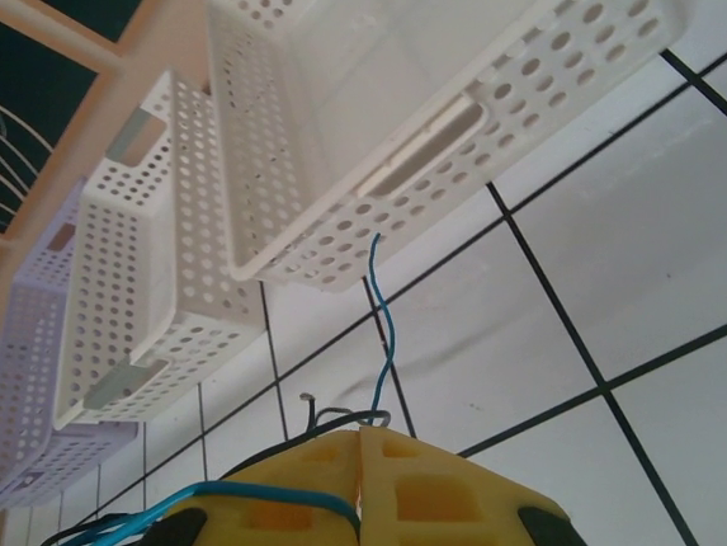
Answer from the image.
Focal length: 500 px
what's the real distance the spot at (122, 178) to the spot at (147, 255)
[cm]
9.3
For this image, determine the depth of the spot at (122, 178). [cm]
56.5
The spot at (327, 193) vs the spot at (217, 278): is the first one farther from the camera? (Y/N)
N
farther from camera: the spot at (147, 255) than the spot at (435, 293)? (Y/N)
Y
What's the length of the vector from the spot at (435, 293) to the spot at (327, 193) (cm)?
8.8
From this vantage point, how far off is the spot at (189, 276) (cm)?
34.7
